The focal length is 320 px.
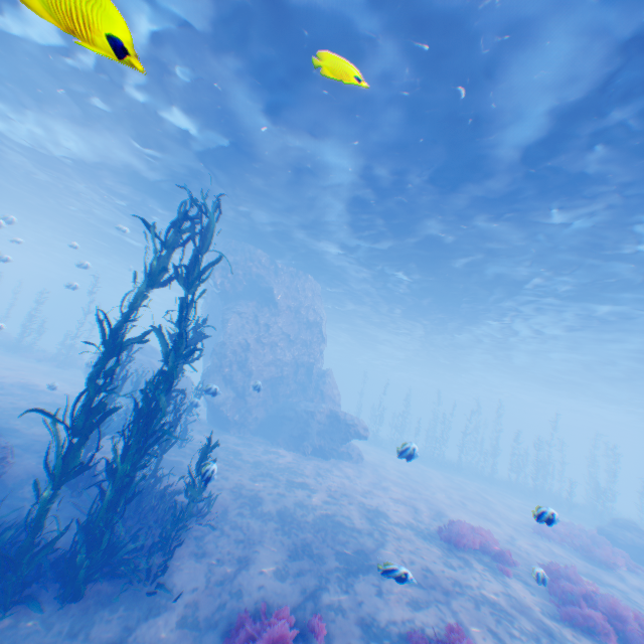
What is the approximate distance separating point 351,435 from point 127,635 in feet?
51.7

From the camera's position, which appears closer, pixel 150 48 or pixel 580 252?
pixel 150 48

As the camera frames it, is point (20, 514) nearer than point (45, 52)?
Yes

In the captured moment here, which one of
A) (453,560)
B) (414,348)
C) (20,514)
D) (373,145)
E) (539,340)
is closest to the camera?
(20,514)

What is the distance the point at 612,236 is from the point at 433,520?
1365 cm

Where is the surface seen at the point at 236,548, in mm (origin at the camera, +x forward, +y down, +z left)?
(8523, 6006, 2251)

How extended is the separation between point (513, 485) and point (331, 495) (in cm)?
2805

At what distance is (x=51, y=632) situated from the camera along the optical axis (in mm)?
5664

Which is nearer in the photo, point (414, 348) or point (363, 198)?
point (363, 198)

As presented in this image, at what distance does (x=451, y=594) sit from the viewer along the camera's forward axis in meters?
8.12

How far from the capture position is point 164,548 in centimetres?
785

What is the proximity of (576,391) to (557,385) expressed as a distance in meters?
2.78

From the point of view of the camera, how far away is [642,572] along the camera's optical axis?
1523cm

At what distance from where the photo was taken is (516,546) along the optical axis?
44.3ft

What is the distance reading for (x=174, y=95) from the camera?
11883 mm

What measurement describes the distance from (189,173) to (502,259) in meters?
16.7

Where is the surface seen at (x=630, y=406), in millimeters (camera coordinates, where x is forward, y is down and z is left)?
(39844, 10397, -38163)

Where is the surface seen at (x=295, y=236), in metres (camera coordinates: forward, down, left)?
(20.42, -5.39, 1.69)

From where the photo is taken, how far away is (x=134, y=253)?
35.2 meters

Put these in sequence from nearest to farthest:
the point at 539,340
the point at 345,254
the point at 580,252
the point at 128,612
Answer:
the point at 128,612 → the point at 580,252 → the point at 345,254 → the point at 539,340

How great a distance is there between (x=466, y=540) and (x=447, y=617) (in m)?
4.86

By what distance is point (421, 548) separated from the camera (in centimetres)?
1038

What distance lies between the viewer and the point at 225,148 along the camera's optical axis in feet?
45.9
